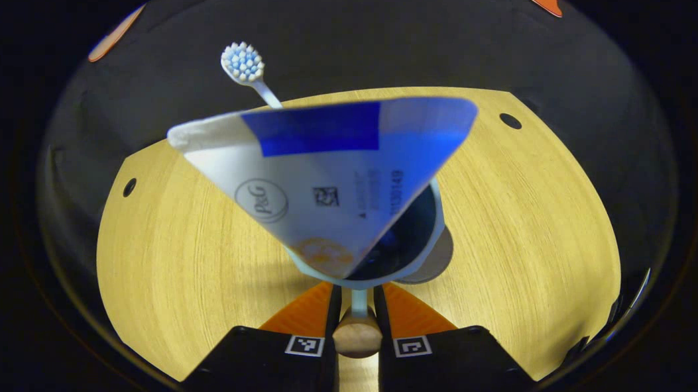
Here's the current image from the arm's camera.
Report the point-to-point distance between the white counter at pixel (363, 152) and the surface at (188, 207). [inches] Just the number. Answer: Not visible
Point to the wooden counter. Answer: (193, 267)
